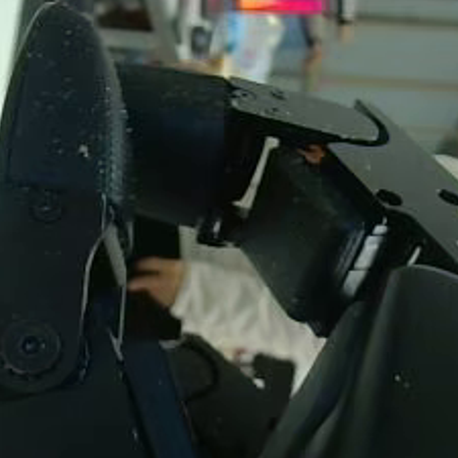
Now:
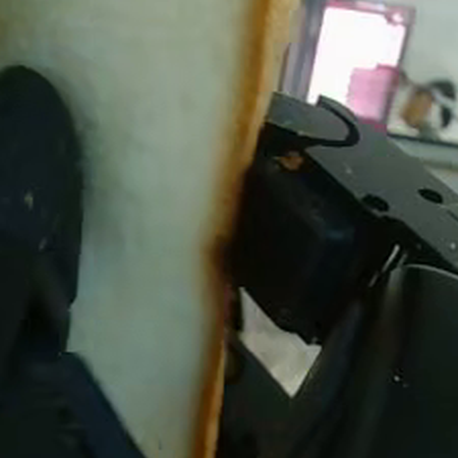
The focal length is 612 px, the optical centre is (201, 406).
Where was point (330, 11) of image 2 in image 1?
out of view
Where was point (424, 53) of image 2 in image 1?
out of view
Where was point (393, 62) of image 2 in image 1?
out of view
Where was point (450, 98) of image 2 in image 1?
out of view
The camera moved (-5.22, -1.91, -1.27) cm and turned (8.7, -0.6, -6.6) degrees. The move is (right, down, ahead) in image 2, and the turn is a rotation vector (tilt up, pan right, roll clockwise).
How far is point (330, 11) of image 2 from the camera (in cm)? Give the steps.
Match in image 1: out of view, so can't triangulate
Estimated depth ≈ 135.9 cm
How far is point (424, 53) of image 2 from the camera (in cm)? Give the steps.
Match in image 1: out of view, so can't triangulate
Estimated depth ≈ 260.4 cm
